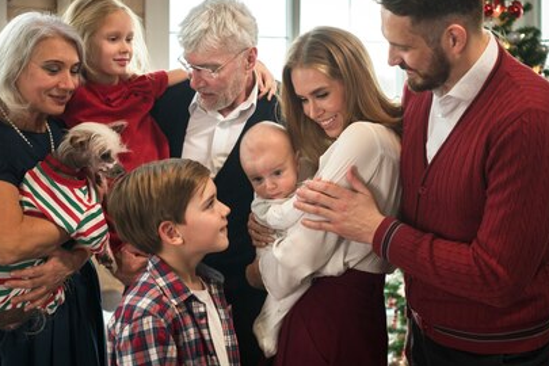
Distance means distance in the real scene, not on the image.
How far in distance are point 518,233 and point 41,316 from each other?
110cm

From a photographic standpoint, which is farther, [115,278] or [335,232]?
[115,278]

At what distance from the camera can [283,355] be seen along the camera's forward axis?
2090mm

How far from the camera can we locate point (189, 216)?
6.34ft

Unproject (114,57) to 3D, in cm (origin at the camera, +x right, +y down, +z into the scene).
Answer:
(-41, -32, 225)

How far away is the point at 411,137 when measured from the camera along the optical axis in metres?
2.03

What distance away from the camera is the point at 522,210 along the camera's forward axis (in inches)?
69.2

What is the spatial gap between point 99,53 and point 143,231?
56 cm

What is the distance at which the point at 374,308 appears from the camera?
2.10 metres

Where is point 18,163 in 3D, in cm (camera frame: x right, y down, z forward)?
(-59, -5, 202)

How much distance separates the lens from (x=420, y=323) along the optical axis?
2078 millimetres

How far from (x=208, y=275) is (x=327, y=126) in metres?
0.45

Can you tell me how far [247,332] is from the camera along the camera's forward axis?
7.78ft

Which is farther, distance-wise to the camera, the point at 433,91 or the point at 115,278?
the point at 115,278

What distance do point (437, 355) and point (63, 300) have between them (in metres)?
0.90

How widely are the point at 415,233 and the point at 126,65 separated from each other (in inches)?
35.8

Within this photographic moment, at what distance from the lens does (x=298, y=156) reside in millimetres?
2173

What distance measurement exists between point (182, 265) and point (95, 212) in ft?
0.80

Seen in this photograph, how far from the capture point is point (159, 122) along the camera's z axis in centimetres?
245

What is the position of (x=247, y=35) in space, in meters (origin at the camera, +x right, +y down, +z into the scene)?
(-0.07, -0.39, 2.30)
